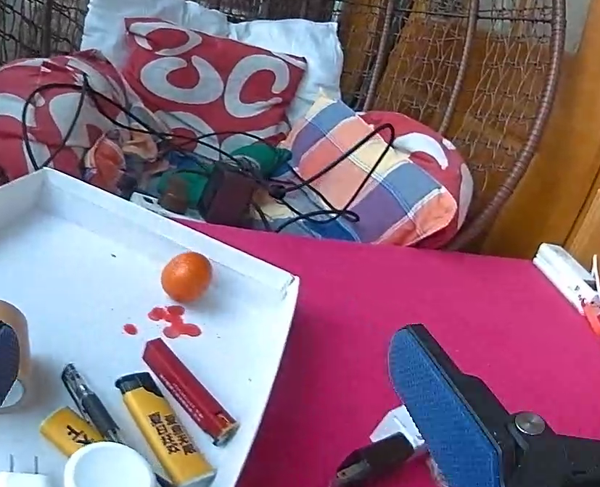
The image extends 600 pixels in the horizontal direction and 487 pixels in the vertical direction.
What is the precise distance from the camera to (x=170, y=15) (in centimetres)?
82.1

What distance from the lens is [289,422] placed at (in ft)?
0.931

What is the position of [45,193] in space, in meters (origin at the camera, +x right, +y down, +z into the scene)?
(-0.231, -0.044, 0.359)

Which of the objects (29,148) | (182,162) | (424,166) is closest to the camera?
(29,148)

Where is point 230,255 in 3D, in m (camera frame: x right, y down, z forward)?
(-0.057, 0.010, 0.365)

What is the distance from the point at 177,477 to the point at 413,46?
3.100 feet

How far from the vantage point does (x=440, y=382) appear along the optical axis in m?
0.092

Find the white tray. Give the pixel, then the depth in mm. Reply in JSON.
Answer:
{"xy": [282, 290], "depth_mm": 366}

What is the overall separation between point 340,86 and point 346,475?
0.901 meters

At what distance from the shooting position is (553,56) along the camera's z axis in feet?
2.044

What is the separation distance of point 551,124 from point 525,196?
5.72 inches

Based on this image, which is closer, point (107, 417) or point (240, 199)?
point (107, 417)

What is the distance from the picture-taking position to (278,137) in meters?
0.844

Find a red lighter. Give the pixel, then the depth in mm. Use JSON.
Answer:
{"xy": [188, 392], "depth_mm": 253}

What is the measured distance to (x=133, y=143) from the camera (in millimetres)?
583

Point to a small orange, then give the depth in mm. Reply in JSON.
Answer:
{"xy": [186, 276], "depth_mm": 328}

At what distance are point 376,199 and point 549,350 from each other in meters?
0.314

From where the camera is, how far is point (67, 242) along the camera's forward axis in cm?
34.4

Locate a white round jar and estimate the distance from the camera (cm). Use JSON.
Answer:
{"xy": [108, 486], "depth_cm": 14.3}

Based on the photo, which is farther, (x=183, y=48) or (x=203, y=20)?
(x=203, y=20)

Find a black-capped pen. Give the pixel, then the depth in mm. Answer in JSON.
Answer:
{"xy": [93, 403], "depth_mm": 214}

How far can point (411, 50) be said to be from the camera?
2.969 feet
